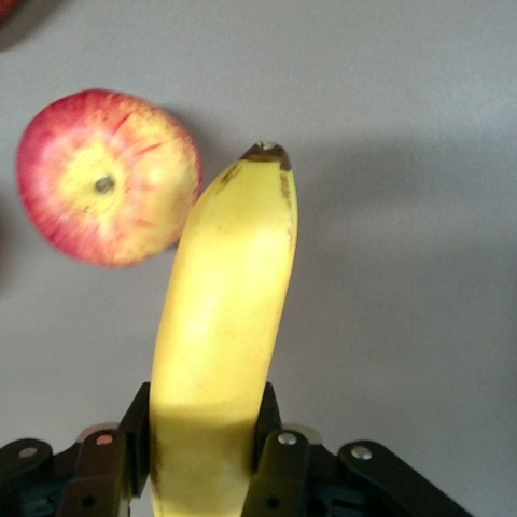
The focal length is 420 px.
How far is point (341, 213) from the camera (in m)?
0.22
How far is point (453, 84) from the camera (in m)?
0.20
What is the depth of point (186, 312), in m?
0.12
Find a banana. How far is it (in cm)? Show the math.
Pixel: (229, 280)
Endpoints: (160, 319), (273, 341)
Size in the image = √((273 - 160)² + (341 - 319)²) = 115 px
True size ≈ 3.5 cm
Depth = focal length × true size / size in the image = 420 × 3.5 / 115 = 12.8 cm
